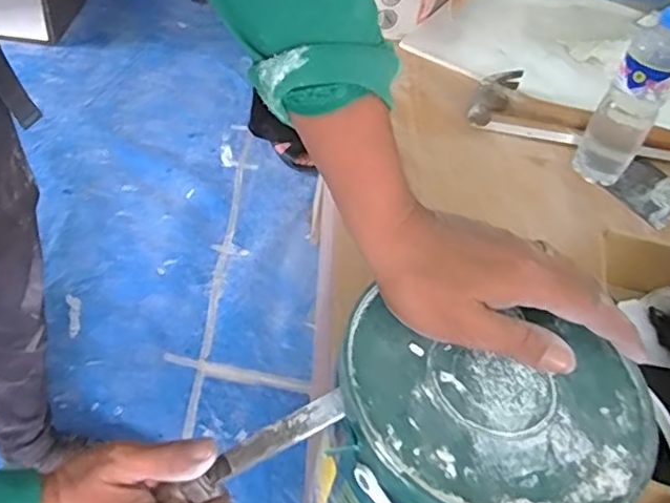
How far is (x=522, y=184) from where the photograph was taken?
83.0cm

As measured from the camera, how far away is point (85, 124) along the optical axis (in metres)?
1.69

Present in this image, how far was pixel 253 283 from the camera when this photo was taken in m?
1.42

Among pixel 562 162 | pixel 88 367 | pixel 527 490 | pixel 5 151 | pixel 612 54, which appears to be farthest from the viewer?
pixel 88 367

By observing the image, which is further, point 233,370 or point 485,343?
point 233,370

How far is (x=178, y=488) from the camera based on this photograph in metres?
0.41

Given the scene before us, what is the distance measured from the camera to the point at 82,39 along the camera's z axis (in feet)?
6.55

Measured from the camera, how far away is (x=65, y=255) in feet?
4.49

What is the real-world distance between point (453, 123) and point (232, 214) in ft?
2.57

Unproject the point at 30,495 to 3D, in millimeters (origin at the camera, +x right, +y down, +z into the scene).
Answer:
(-188, 148, 386)

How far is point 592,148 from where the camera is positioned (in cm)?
83.3

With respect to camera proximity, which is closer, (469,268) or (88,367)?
(469,268)

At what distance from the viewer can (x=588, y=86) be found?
0.94m

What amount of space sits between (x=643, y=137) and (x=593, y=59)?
231 mm

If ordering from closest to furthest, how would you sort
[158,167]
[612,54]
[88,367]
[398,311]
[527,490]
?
[527,490] < [398,311] < [612,54] < [88,367] < [158,167]

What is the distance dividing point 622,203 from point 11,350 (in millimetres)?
804

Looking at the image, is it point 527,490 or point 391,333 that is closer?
point 527,490

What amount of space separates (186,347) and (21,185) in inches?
26.55

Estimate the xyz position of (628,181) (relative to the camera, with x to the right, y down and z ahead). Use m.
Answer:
(0.367, -0.094, 0.829)

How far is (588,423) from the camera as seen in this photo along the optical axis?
366 millimetres

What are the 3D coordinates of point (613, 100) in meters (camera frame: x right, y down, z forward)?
(0.319, -0.179, 0.747)

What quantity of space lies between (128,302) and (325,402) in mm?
1051

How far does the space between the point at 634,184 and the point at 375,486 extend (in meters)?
0.63
